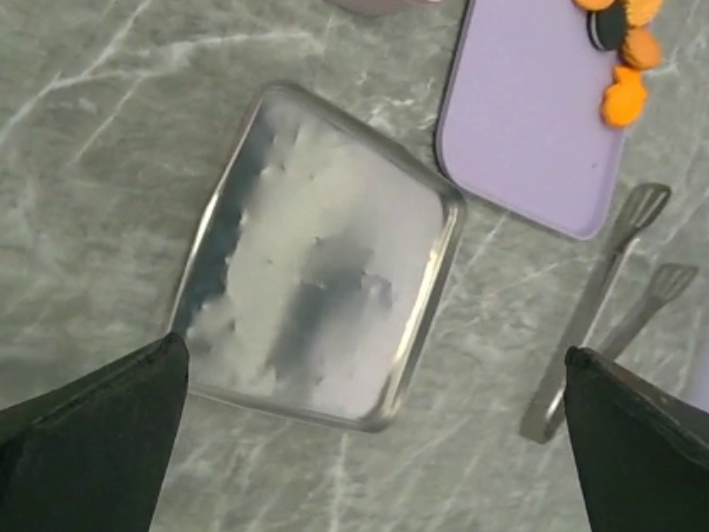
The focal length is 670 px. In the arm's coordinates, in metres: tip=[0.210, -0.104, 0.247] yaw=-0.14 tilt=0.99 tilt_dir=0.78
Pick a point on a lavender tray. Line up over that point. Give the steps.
Lavender tray: pixel (524, 139)
Where the gripper would land: (59, 257)
Offset right in the image ≈ 0.346 m
Offset up in the image ≈ 0.069 m
Image right, in the arm's axes = (cos(yaw), sin(yaw)) = (cos(-0.14), sin(-0.14)) = (0.990, -0.140)
Image up, in the arm's axes = (-sin(yaw), cos(yaw)) = (0.140, 0.990)
Move = offset right * image right + offset up * image up = 0.346 * (0.990, -0.140) + 0.069 * (0.140, 0.990) = (0.352, 0.020) m
Target = tip + move = (0.210, -0.104) + (0.352, 0.020) = (0.562, -0.084) m
Distance to move = sqrt(0.352^2 + 0.020^2) = 0.353 m
Already lined up (within 0.02 m)? 0.353 >= 0.02, so no
